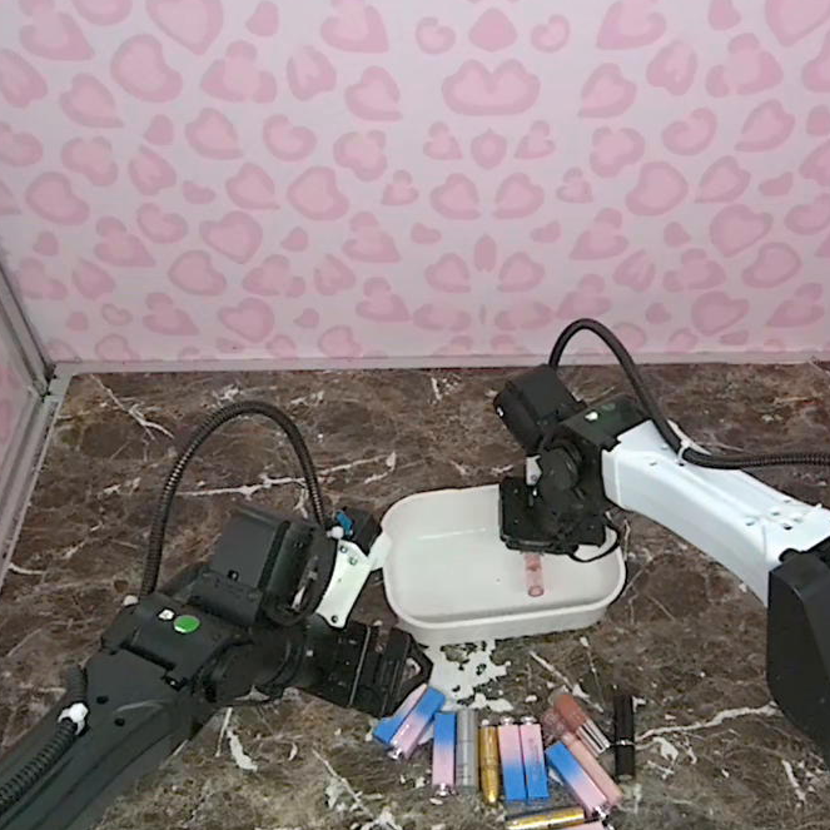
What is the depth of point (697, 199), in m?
1.095
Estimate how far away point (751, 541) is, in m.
0.608
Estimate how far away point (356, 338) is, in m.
1.257
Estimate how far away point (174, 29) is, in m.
0.942
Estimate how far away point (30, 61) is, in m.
0.960
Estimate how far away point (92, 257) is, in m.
1.149
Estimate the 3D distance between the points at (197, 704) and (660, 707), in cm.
53.2
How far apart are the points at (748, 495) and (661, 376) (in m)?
0.607
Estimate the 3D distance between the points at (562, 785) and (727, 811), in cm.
15.3
